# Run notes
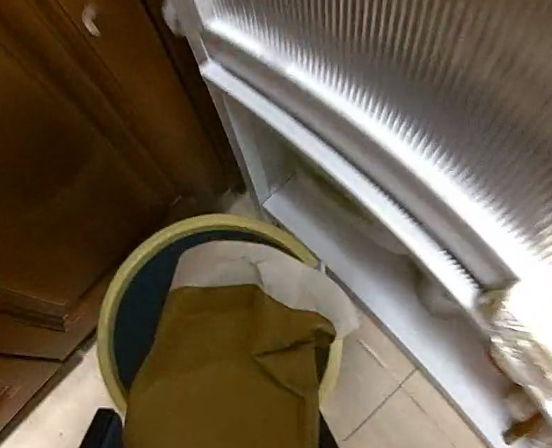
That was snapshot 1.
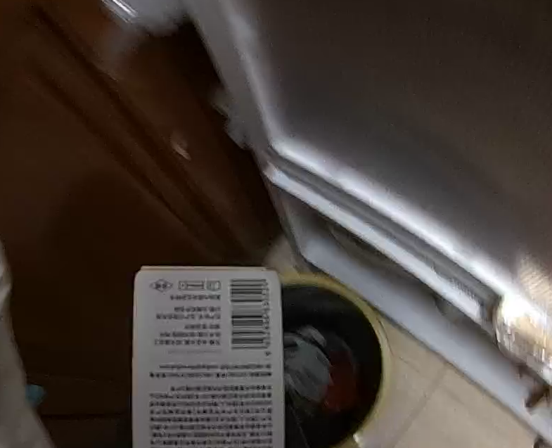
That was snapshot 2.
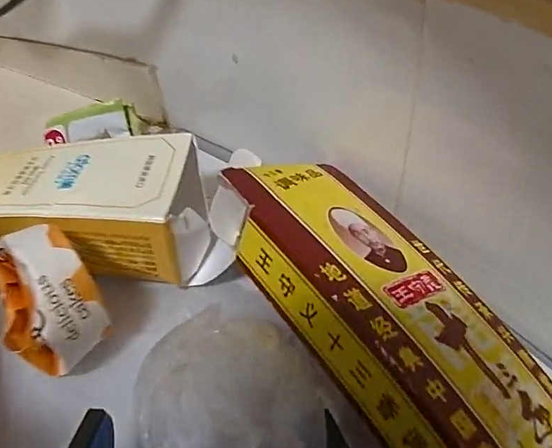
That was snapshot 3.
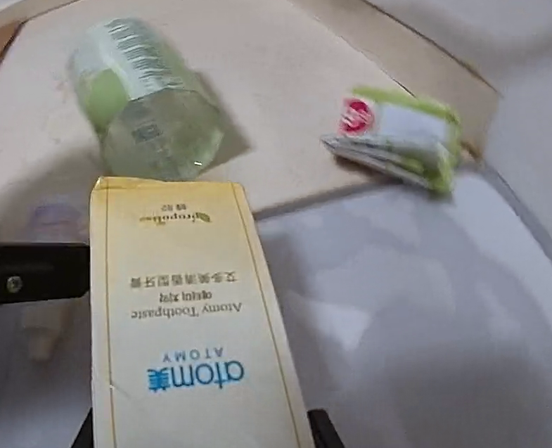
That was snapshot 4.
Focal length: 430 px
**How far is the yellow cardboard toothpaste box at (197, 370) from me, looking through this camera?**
9.5 cm.

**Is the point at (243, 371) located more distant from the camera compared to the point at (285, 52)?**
No.

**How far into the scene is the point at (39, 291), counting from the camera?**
11.6 cm.

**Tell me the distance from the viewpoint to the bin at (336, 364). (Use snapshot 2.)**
67.4 cm.

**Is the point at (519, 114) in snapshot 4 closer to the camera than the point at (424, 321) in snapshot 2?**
Yes.

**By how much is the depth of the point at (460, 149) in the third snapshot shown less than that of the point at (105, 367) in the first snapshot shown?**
24.6 cm.

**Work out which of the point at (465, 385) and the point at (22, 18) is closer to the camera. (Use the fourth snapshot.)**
The point at (465, 385).

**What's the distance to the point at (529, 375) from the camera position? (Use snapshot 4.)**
13.7 cm.

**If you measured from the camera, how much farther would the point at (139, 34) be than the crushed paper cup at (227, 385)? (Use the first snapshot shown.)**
20.2 cm.

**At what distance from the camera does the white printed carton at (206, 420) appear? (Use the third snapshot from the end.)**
9.0 cm.

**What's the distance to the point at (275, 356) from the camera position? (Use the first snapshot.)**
11.3 cm.

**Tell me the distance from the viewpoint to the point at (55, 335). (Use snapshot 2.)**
36.8 cm.

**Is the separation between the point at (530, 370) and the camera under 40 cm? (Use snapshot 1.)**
Yes.

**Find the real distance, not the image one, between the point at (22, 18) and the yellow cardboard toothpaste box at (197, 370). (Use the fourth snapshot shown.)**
66.4 cm.

